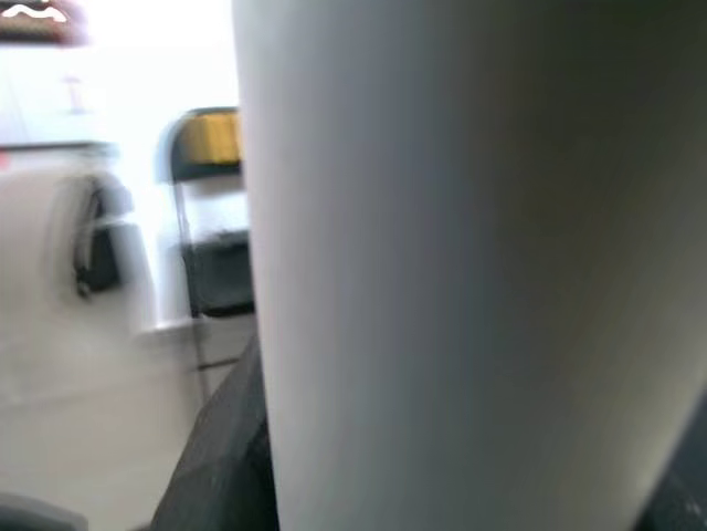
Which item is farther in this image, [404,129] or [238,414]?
[238,414]

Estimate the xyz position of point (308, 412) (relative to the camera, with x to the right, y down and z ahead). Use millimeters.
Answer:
(-6, 21, 62)

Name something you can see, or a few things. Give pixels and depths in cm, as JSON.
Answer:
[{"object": "leg", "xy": [464, 266], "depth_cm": 4.9}]

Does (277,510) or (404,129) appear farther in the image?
(277,510)

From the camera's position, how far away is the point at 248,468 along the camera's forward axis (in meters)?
0.06

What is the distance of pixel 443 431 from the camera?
2.27 inches

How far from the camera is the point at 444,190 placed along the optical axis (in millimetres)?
47

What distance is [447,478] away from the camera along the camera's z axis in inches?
2.39

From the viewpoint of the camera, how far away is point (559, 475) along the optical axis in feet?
0.20

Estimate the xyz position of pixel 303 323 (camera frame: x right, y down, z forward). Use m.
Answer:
(-0.007, 0.008, 0.058)

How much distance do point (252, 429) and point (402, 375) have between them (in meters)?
0.03

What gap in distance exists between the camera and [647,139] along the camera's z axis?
4.5cm

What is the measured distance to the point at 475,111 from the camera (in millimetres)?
44

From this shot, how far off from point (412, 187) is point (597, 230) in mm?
21

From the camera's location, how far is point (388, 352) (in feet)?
0.18

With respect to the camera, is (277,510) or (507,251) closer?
(507,251)
